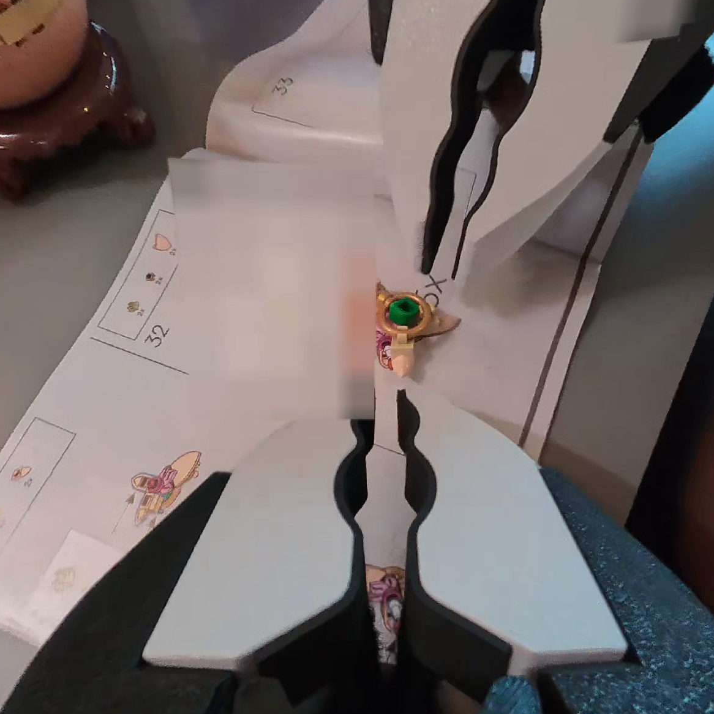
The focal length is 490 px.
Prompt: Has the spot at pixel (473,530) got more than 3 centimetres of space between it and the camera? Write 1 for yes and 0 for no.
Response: 1

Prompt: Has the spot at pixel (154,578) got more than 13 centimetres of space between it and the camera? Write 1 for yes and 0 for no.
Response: 0

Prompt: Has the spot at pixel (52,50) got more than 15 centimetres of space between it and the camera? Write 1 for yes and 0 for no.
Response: 1

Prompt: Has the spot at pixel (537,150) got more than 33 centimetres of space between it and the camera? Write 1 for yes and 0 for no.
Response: 0

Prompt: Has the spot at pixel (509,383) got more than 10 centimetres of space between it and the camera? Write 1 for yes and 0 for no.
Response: 1

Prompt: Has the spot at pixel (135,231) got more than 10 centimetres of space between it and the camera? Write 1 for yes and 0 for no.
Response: 1

